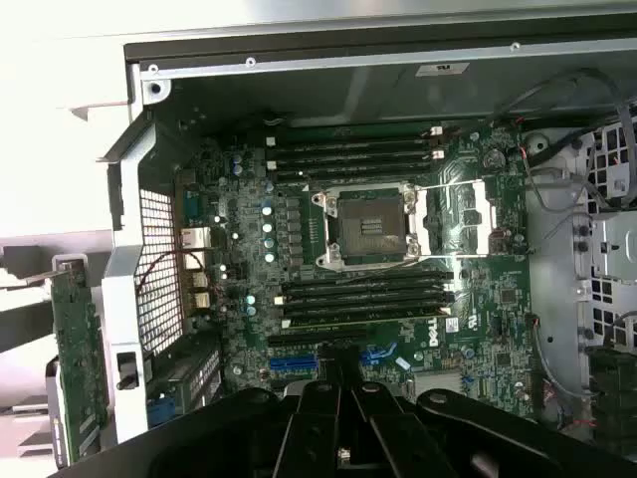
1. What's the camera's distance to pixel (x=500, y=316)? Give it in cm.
35.6
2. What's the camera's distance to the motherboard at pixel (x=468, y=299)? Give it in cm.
35.4
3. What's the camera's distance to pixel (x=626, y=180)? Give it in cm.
31.5
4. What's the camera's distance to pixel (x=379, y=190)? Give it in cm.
35.0
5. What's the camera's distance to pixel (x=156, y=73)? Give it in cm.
19.9
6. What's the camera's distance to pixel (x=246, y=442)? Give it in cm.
9.4
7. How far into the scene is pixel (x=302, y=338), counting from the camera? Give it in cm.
34.7
